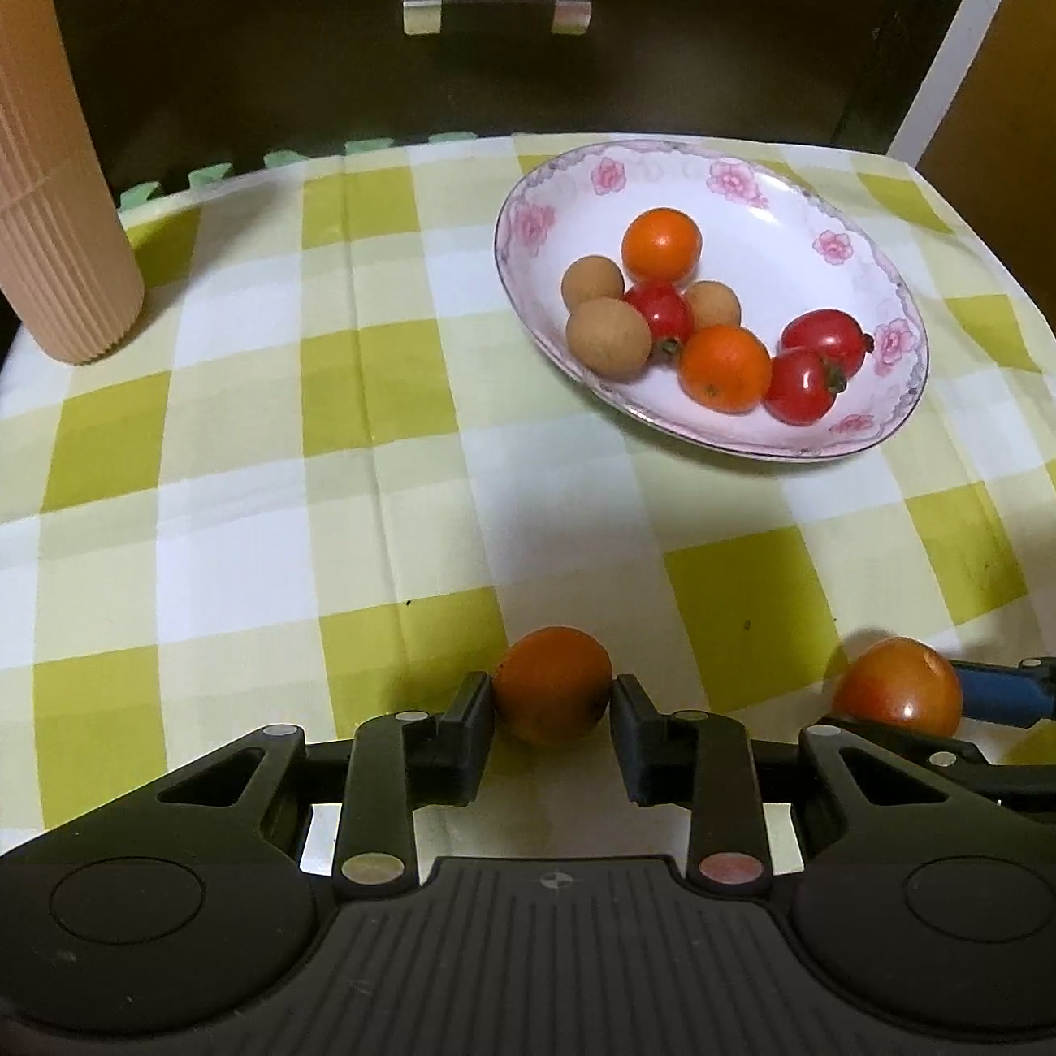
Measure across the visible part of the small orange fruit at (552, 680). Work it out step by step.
Real size ≈ 2.8 cm
Edges: (539, 629), (569, 742)
Size in the image = √((569 − 539)² + (742 − 629)²) = 117 px
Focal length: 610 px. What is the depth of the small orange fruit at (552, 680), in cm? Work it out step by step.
Distance = focal length × real size / size in the image = 610 × 2.8 / 117 = 14.6 cm
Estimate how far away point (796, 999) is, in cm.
4.1
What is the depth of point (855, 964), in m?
0.043
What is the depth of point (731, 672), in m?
0.186
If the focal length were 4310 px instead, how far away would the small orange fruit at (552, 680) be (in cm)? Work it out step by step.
Distance = focal length × real size / size in the image = 4310 × 2.8 / 117 = 103.1 cm
